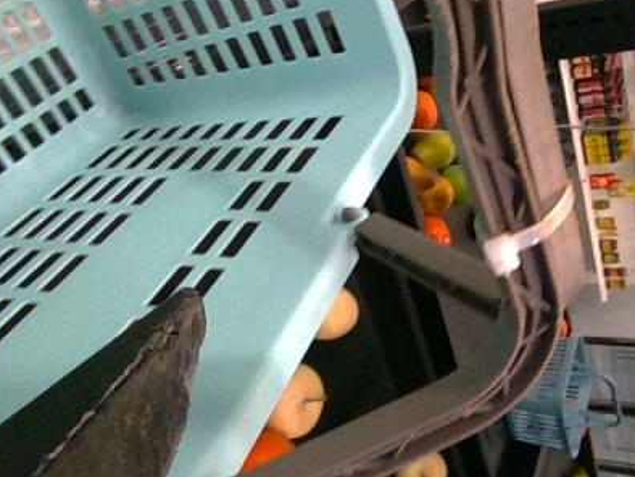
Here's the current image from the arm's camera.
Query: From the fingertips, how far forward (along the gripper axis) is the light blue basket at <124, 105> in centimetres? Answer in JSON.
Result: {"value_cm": 29.1}
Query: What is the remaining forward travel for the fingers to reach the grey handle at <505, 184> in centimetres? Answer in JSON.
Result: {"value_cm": 4.8}
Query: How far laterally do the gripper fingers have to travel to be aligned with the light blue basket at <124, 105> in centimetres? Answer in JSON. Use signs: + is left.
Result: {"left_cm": 17.8}
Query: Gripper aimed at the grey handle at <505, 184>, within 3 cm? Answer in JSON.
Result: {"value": true}
